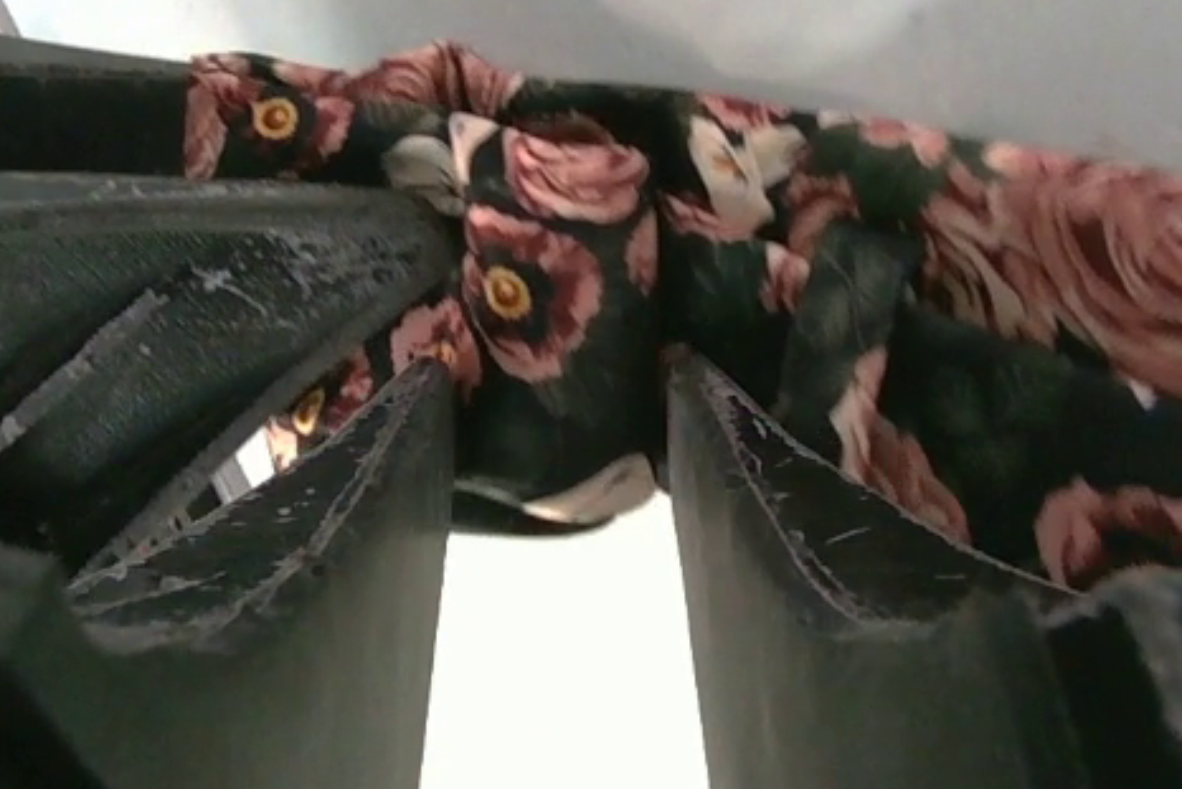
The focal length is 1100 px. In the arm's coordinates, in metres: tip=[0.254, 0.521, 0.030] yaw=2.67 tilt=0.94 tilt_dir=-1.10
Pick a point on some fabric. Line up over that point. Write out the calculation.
Fabric: pixel (1132, 366)
Spot straight below the gripper: (556, 373)
Gap right in the picture ≈ 0.068 m
Gap up in the picture ≈ 0.025 m
Picture right, in the arm's axes = (cos(yaw), sin(yaw)) = (cos(2.67), sin(2.67)) = (-0.891, 0.454)
Picture up, in the arm's axes = (-sin(yaw), cos(yaw)) = (-0.454, -0.891)
Move = gap right × picture right + gap up × picture up = 0.068 × (-0.891, 0.454) + 0.025 × (-0.454, -0.891) = (-0.072, 0.009) m
Target = tip + move = (0.254, 0.521) + (-0.072, 0.009) = (0.182, 0.530) m
Distance to move = √((-0.072)² + 0.009²) = 0.073 m
Lined up to begin with (within 0.02 m)? 0.073 ≥ 0.02, so no
